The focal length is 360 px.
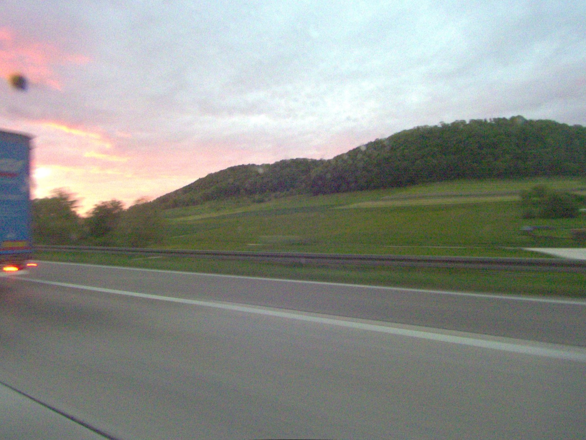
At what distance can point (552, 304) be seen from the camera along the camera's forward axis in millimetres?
7128

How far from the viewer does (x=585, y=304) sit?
7045 mm

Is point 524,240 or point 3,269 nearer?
point 3,269

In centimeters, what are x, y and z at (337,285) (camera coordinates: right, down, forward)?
(118, 168, 954)

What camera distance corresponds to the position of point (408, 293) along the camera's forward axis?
325 inches

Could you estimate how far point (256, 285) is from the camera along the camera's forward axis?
955cm

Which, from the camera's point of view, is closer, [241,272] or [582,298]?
[582,298]

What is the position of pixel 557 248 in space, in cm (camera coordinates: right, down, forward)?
(4462, 462, 6101)

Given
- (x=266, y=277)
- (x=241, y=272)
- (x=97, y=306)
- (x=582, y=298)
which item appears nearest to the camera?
(x=97, y=306)

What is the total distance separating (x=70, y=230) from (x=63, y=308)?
25.1 m

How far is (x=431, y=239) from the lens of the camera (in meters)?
79.2

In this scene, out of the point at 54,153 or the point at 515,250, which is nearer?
the point at 54,153

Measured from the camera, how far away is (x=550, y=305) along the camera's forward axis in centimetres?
703

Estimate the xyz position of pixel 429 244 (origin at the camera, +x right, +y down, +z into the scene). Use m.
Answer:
(28.31, 4.82, 74.78)

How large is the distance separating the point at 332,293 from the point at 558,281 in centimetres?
551

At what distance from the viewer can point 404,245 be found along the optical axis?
253 ft

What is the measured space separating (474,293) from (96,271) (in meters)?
12.2

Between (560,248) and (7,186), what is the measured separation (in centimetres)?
7371

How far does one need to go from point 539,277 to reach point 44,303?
37.3 feet

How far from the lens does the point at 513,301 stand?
24.2 feet

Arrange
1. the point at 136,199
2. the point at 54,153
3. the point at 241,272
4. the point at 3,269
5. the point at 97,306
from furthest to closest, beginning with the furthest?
the point at 136,199 > the point at 241,272 > the point at 54,153 > the point at 3,269 > the point at 97,306

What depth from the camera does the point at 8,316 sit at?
617 cm

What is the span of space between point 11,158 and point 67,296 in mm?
3416
